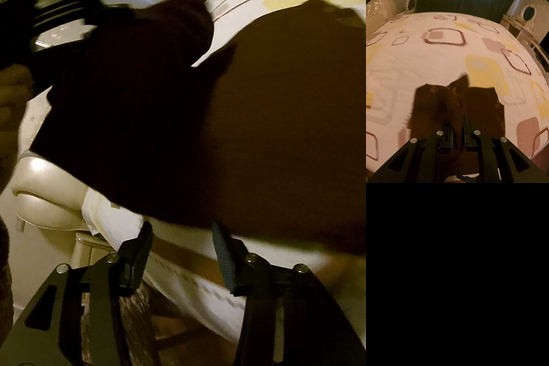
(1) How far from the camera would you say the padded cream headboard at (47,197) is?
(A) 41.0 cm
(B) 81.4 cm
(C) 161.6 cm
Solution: B
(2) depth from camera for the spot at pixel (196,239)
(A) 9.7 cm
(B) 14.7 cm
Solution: B
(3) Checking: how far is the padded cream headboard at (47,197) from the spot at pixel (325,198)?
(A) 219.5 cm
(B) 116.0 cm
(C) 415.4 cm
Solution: B
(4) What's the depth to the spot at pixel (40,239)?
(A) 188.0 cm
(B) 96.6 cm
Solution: B
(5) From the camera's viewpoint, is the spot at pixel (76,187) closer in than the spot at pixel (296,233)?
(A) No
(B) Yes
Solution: A
